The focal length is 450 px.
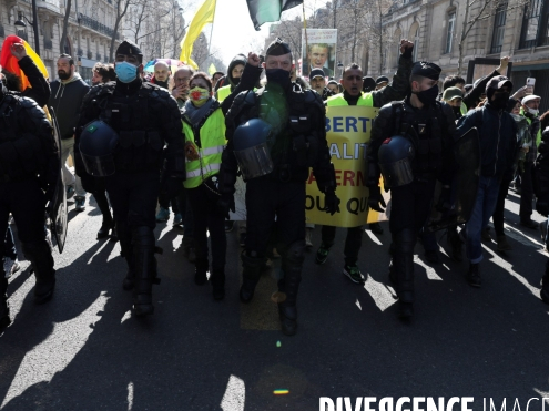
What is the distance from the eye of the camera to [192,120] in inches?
155

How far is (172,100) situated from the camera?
11.7 feet

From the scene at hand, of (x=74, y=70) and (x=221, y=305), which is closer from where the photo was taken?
(x=221, y=305)

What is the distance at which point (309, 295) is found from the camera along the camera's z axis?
13.4 feet

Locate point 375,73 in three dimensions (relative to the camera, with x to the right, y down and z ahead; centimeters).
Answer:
(936, -1223, 4225)

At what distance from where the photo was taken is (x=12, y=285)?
409cm

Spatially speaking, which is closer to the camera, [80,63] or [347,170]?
[347,170]

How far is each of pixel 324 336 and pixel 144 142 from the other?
197 centimetres

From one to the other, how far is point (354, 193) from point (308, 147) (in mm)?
1157

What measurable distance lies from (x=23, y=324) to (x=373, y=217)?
3.31m

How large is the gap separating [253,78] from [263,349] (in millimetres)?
2128

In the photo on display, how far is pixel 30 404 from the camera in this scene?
2500 mm

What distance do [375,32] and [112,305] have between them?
28373 millimetres

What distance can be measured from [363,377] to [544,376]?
1186 mm

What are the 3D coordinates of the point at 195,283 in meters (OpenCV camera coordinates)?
(-0.74, 0.73, 4.26)

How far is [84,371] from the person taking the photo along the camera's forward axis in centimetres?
283

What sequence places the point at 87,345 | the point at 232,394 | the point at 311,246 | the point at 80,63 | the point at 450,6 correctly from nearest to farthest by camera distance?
the point at 232,394 → the point at 87,345 → the point at 311,246 → the point at 450,6 → the point at 80,63

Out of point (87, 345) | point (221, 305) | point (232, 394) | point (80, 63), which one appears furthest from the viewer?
point (80, 63)

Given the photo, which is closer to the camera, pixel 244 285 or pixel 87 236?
pixel 244 285

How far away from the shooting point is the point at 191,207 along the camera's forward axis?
4.14 metres

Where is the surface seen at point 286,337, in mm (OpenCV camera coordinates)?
(90, 969, 3330)

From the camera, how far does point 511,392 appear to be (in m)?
2.75

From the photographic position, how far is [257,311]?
3727 millimetres
